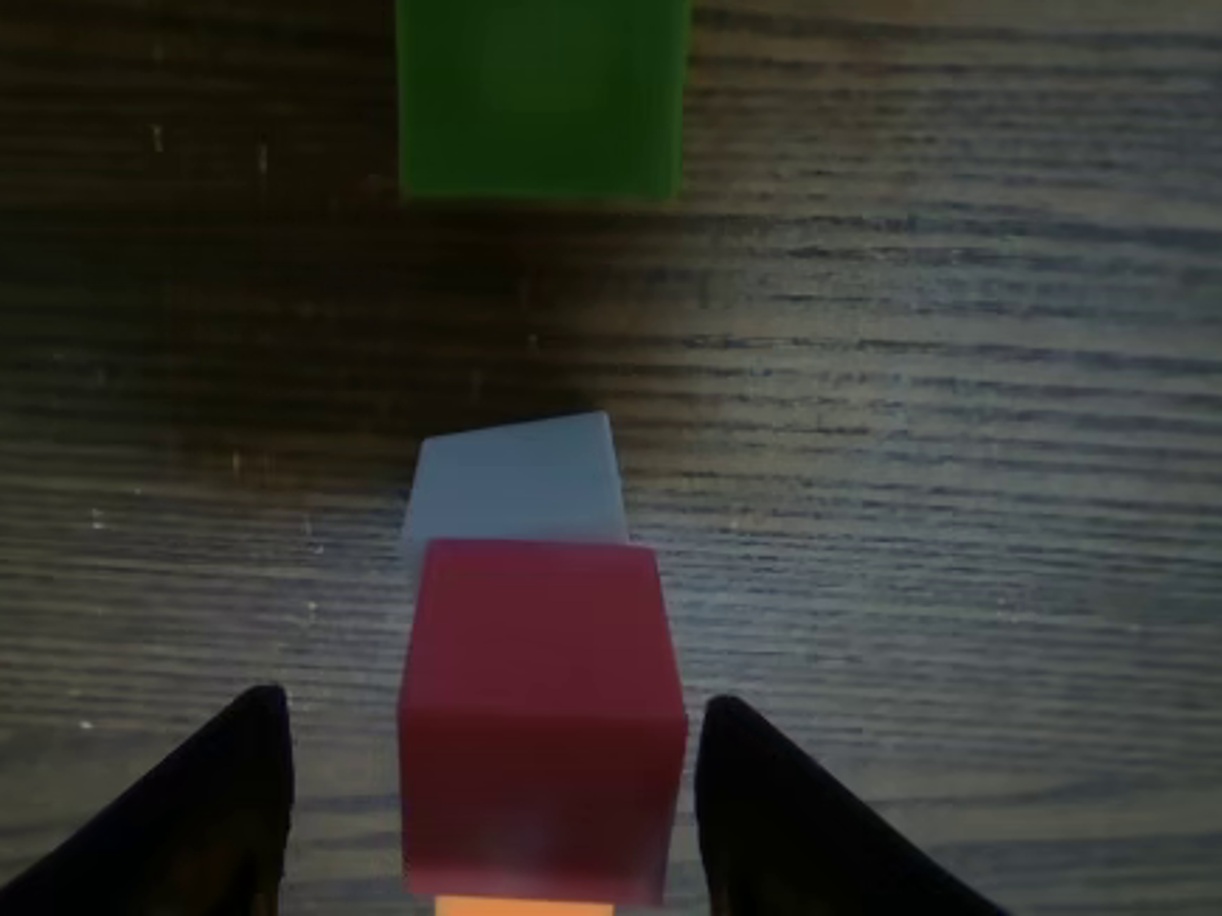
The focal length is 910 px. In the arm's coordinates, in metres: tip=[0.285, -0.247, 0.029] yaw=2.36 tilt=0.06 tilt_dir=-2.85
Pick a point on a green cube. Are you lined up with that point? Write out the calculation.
Green cube: pixel (540, 46)
Spot straight below the gripper: (485, 749)
Offset right in the image ≈ 0.005 m
Offset up in the image ≈ 0.069 m
Image right, in the arm's axes = (cos(yaw), sin(yaw)) = (cos(2.36), sin(2.36)) = (-0.710, 0.704)
Image up, in the arm's axes = (-sin(yaw), cos(yaw)) = (-0.704, -0.710)
Move = offset right × image right + offset up × image up = 0.005 × (-0.710, 0.704) + 0.069 × (-0.704, -0.710) = (-0.052, -0.045) m
New position = tip + move = (0.285, -0.247) + (-0.052, -0.045) = (0.233, -0.292) m
Length of the move = √((-0.052)² + (-0.045)²) = 0.069 m
Lined up (within 0.02 m)? 0.069 ≥ 0.02, so no
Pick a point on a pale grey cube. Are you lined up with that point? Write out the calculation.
Pale grey cube: pixel (509, 487)
Spot straight below the gripper: (485, 749)
Offset right in the image ≈ 0.002 m
Offset up in the image ≈ 0.018 m
Image right, in the arm's axes = (cos(yaw), sin(yaw)) = (cos(2.36), sin(2.36)) = (-0.710, 0.704)
Image up, in the arm's axes = (-sin(yaw), cos(yaw)) = (-0.704, -0.710)
Move = offset right × image right + offset up × image up = 0.002 × (-0.710, 0.704) + 0.018 × (-0.704, -0.710) = (-0.014, -0.011) m
New position = tip + move = (0.285, -0.247) + (-0.014, -0.011) = (0.271, -0.258) m
Length of the move = √((-0.014)² + (-0.011)²) = 0.018 m
Lined up (within 0.02 m)? 0.018 < 0.02, so yes
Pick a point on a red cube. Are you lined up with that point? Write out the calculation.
Red cube: pixel (540, 720)
Spot straight below the gripper: (485, 749)
Offset right in the image ≈ 0.006 m
Offset up in the image ≈ 0.016 m
Image right, in the arm's axes = (cos(yaw), sin(yaw)) = (cos(2.36), sin(2.36)) = (-0.710, 0.704)
Image up, in the arm's axes = (-sin(yaw), cos(yaw)) = (-0.704, -0.710)
Move = offset right × image right + offset up × image up = 0.006 × (-0.710, 0.704) + 0.016 × (-0.704, -0.710) = (-0.016, -0.007) m
New position = tip + move = (0.285, -0.247) + (-0.016, -0.007) = (0.269, -0.254) m
Length of the move = √((-0.016)² + (-0.007)²) = 0.017 m
Lined up (within 0.02 m)? 0.017 < 0.02, so yes
